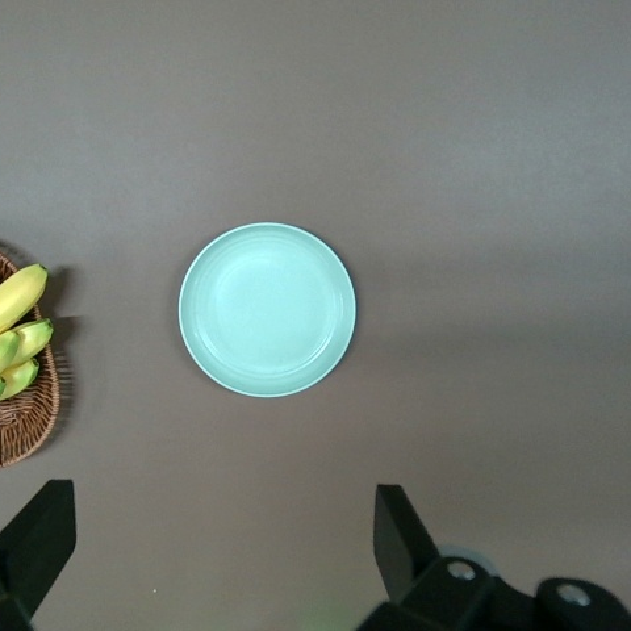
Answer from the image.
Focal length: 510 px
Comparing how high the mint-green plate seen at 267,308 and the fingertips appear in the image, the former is higher.
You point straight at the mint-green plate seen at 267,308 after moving 21 mm right and 39 mm up.
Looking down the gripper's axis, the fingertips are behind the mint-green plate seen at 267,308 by 432 mm.
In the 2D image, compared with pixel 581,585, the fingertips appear higher.
